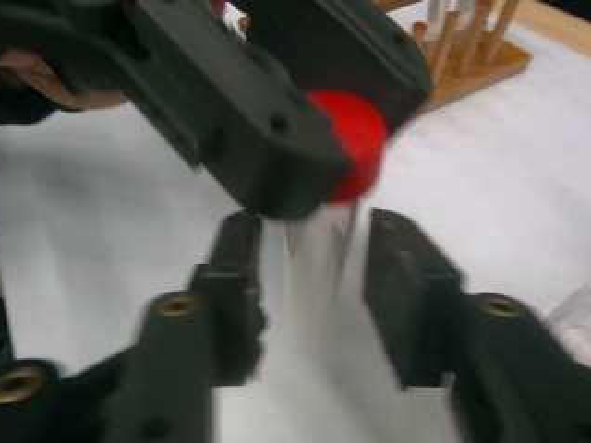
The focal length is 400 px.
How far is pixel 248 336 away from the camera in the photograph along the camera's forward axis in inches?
4.05

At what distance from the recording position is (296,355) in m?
0.210

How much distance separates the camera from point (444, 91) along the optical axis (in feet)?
1.055

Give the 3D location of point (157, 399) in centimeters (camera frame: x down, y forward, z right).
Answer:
(3.0, 6.6, -2.3)

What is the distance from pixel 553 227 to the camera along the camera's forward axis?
26.0 centimetres

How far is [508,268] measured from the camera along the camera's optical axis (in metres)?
0.242

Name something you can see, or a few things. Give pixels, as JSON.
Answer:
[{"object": "red cap", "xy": [355, 146]}]

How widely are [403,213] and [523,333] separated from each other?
0.612 feet

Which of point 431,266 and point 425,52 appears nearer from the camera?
point 431,266

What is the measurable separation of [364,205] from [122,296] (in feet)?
0.534

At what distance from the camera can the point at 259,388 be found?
0.200 meters

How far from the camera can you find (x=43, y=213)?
267 millimetres

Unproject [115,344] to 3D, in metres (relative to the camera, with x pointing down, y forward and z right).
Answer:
(0.067, 0.212, -0.098)

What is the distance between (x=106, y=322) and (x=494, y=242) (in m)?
0.236

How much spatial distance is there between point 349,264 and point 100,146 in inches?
8.46

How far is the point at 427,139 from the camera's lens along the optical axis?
310 mm

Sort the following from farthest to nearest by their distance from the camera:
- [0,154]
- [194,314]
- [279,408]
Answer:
[0,154]
[279,408]
[194,314]

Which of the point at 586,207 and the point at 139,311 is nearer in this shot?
the point at 139,311
